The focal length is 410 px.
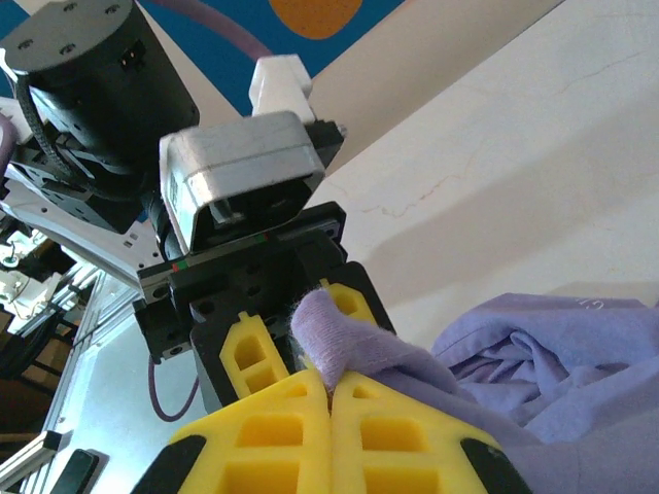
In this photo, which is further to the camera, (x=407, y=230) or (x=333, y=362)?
(x=407, y=230)

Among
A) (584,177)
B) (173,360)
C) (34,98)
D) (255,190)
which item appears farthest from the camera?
(173,360)

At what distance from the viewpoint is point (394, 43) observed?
66.9 centimetres

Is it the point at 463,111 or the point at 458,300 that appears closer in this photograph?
the point at 458,300

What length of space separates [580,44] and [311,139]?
56.8 centimetres

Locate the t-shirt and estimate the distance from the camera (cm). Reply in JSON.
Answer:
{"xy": [535, 351], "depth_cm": 29.6}

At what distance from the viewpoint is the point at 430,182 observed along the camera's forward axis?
53.3 centimetres

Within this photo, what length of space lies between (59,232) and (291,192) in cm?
38.9

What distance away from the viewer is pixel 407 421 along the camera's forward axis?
0.07 m

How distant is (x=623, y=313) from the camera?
24.7cm

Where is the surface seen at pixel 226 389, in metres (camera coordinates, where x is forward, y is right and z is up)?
(0.133, -0.034, -0.047)

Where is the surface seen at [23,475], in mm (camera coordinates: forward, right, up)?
(694, -526, -396)

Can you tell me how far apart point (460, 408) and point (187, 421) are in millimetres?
510

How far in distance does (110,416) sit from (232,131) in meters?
0.70

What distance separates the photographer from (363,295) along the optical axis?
168mm

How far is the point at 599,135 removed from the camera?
41.8 cm

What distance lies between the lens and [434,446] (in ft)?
0.20

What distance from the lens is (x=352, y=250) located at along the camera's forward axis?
54.5 centimetres
